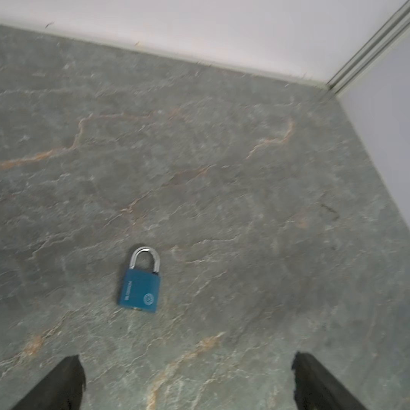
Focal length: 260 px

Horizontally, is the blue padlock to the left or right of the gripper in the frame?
left
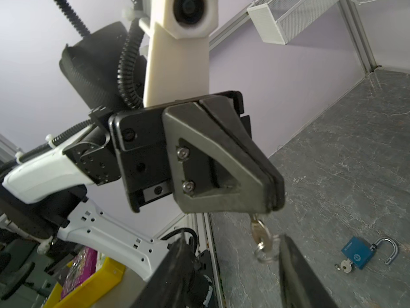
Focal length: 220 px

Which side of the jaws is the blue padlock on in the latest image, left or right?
right
